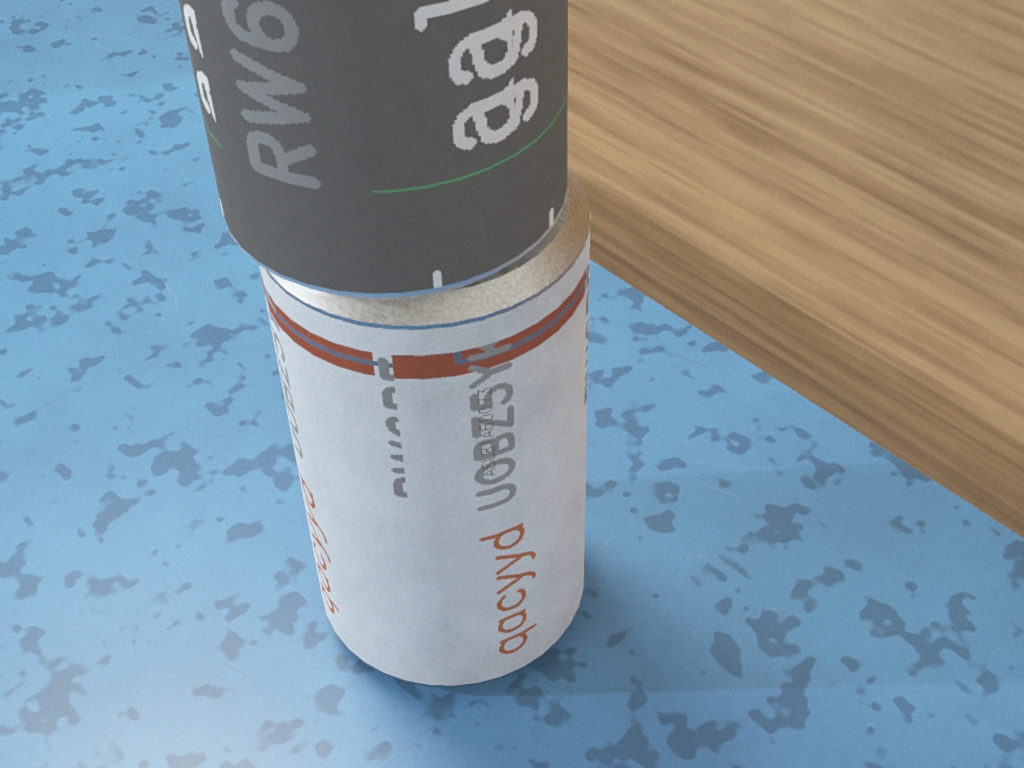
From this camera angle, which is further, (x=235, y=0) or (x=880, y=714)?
(x=880, y=714)

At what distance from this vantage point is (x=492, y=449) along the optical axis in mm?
280

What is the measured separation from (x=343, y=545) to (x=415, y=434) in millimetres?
47

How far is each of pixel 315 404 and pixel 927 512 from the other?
0.179m

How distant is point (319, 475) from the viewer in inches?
11.68

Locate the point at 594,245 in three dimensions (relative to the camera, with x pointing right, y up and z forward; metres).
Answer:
(0.032, 0.054, 0.548)

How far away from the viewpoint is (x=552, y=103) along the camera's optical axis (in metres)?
0.242

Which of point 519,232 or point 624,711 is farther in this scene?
point 624,711

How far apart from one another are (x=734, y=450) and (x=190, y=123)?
0.810 feet

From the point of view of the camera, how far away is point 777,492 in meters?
0.380

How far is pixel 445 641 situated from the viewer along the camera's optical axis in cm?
32.0

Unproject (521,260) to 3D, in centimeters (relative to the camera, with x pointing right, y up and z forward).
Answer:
(0.2, 2.3, 26.0)

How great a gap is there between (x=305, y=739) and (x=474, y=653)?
0.045 metres

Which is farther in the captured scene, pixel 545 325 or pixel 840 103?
pixel 840 103

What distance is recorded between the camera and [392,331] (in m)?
0.255

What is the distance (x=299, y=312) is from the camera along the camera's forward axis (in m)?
0.263

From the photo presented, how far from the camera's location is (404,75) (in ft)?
0.712
